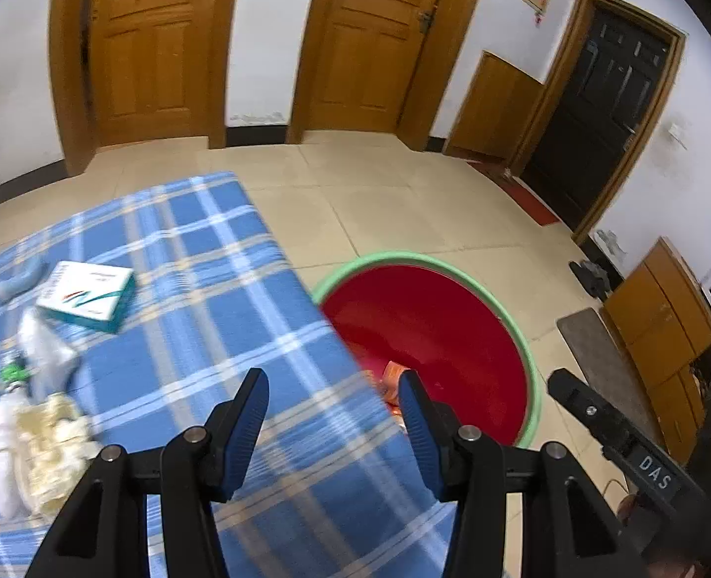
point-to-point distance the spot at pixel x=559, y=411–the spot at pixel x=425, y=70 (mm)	2061
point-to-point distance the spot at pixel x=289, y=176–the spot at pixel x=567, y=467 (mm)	1472
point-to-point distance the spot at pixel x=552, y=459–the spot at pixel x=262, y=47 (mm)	1669
